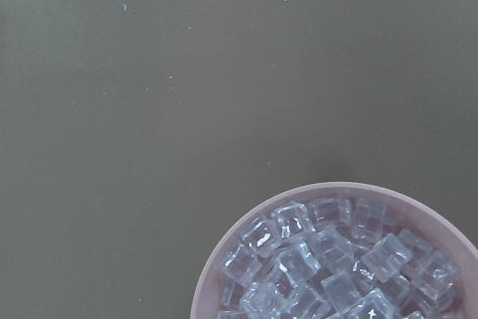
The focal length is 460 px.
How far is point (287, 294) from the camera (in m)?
0.326
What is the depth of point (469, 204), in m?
0.369
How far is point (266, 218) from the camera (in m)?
0.322
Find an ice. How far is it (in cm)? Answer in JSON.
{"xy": [388, 256], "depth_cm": 32.0}
